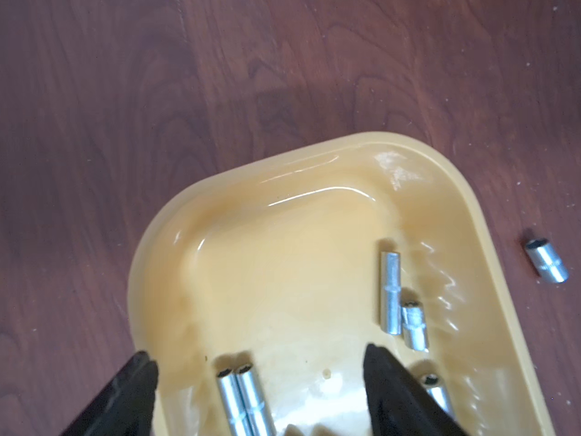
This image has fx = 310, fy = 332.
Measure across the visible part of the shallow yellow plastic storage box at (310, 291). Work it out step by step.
Physical size ≈ 18.7 cm
Edge pixels: (128, 291), (507, 291)
Apparent size = 507 - 128 = 379 px
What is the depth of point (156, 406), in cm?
13.0
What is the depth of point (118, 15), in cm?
21.5
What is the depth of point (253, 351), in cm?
19.1
